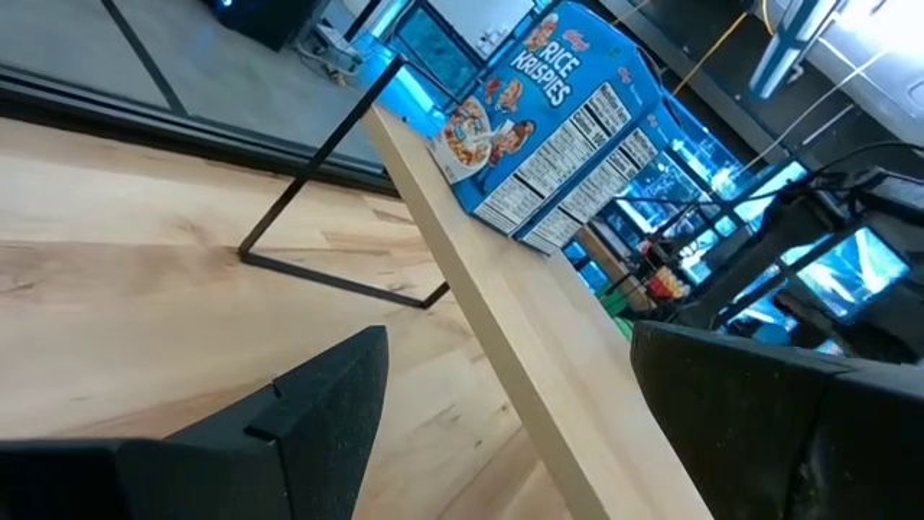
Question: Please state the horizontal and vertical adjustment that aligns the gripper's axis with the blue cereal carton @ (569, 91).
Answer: Right: 4.3 centimetres, then up: 5.7 centimetres

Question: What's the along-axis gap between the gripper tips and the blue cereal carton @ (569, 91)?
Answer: Around 16.3 centimetres

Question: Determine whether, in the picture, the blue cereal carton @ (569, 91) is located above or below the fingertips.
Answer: Above

